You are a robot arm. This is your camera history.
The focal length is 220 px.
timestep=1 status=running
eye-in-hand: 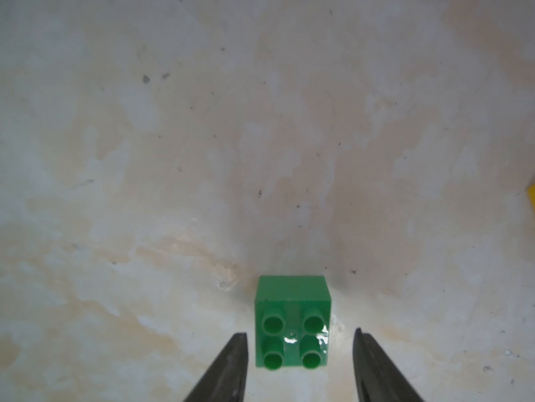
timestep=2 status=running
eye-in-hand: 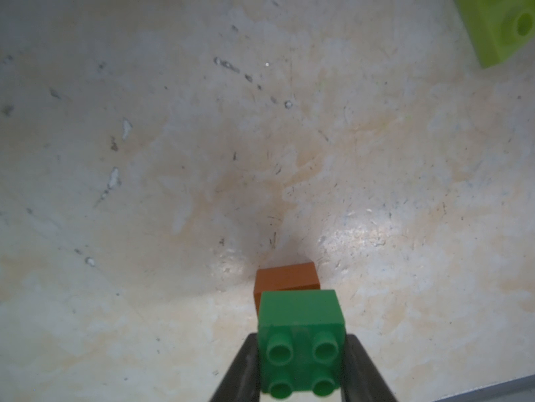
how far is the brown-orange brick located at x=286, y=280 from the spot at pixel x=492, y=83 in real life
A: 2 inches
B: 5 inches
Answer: B
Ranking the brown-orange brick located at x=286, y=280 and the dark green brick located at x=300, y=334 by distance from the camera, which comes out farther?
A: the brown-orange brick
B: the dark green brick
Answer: A
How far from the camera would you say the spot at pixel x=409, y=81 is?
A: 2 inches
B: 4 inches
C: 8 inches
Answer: B
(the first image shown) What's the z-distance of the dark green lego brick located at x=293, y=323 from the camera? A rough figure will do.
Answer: 4 inches
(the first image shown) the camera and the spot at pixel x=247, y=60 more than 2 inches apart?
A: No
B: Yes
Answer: B
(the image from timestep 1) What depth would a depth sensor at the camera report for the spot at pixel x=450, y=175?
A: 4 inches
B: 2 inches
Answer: A
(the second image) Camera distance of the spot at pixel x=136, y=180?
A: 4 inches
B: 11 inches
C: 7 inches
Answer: A
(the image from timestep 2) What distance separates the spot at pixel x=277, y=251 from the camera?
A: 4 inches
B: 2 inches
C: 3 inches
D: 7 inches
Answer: A
